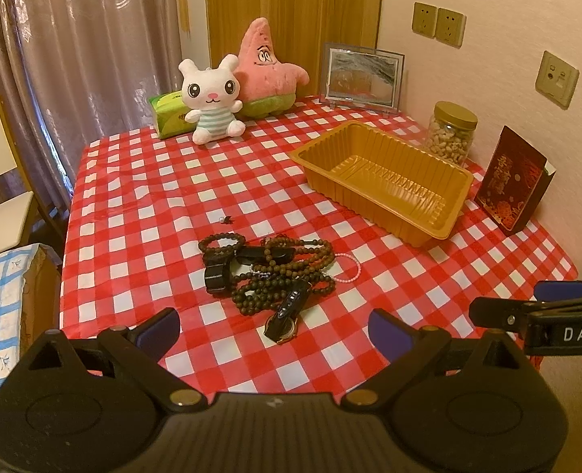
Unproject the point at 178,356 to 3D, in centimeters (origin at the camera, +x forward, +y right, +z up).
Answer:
(29.1, -12.1, -13.0)

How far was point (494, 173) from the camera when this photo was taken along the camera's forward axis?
0.440 metres

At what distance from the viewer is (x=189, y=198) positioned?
476mm

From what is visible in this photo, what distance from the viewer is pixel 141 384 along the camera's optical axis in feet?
0.201

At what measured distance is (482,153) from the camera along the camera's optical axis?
57.6cm

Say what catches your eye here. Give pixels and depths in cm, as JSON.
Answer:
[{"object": "tabletop", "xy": [129, 208], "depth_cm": 45.0}, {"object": "jewelry", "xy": [270, 271], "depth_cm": 36.5}, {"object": "watch", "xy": [286, 319], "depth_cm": 30.7}]

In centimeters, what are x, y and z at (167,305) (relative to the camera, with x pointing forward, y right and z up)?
(33.3, -14.7, -8.4)

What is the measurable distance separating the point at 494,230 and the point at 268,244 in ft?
1.322

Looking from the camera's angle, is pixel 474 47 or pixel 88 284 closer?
pixel 88 284

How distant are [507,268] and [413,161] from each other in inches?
10.01

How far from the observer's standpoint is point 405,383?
65mm

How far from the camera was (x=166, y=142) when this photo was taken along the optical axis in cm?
60.2

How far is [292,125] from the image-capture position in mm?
664

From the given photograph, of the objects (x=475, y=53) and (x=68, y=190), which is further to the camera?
(x=68, y=190)

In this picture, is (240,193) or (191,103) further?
(191,103)

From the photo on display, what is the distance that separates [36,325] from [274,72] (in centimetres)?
94.2

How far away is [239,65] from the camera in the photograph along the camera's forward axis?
60.1 centimetres

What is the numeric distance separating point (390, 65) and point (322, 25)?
20.7cm
